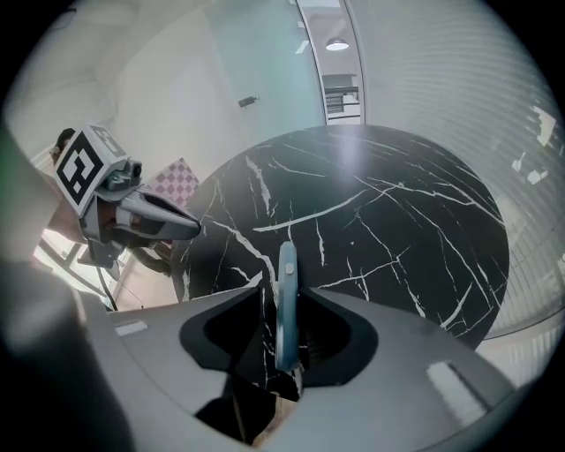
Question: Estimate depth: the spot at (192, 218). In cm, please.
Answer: 16.6 cm

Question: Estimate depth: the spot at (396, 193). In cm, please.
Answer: 16.1 cm

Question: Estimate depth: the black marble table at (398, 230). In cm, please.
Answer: 12.5 cm

